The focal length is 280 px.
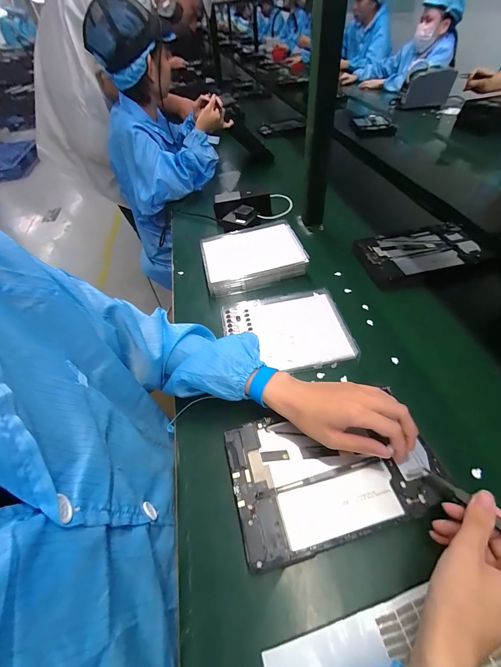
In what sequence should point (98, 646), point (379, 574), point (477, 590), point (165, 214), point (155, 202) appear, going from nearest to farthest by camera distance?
1. point (98, 646)
2. point (477, 590)
3. point (379, 574)
4. point (155, 202)
5. point (165, 214)

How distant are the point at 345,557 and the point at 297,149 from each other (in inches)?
52.34

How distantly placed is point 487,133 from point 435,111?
0.417 m

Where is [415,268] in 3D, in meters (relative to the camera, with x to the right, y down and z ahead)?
(0.338, -0.132, 0.573)

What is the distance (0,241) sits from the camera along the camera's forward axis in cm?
23.8

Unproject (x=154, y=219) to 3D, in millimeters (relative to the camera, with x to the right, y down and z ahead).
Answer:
(-337, -403, 987)

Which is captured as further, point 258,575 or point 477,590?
point 258,575

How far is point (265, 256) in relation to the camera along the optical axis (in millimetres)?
668

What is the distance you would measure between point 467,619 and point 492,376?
317mm

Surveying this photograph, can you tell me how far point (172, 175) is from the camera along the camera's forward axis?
85.1 centimetres

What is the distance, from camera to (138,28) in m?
0.764

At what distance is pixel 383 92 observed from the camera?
1620 mm

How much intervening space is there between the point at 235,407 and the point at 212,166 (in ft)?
2.598

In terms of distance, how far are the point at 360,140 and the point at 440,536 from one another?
1.423 metres

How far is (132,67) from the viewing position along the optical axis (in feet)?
2.621

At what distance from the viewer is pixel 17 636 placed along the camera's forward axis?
14.0 centimetres

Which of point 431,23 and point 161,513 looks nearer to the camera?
point 161,513

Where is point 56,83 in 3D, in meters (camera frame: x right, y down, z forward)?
(-0.726, -0.940, 1.050)

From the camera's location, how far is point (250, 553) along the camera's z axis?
293 millimetres

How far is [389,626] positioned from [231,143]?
1.319 m

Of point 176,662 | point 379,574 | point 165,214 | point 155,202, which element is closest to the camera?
point 176,662

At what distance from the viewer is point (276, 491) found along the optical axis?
0.324 m

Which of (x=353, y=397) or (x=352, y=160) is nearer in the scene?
(x=353, y=397)
